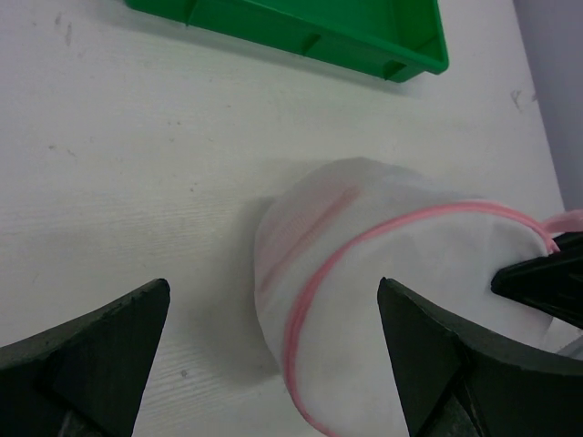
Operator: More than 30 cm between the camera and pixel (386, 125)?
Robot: Yes
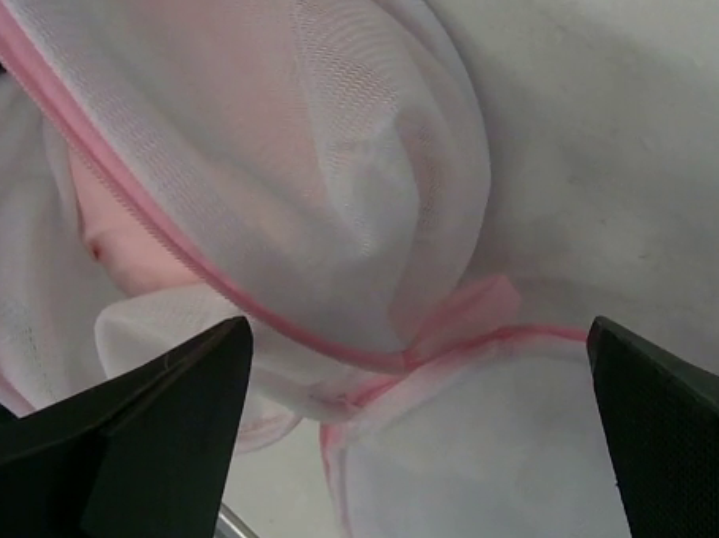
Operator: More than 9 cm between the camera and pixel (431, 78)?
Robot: Yes
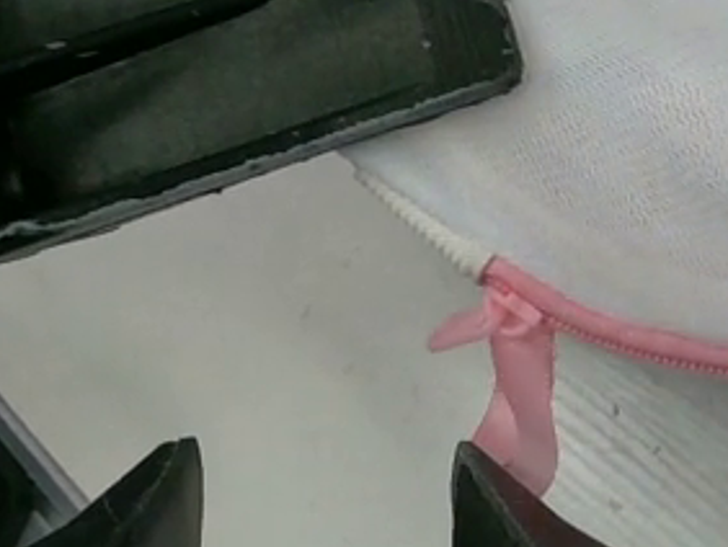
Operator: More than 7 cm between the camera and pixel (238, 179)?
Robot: Yes
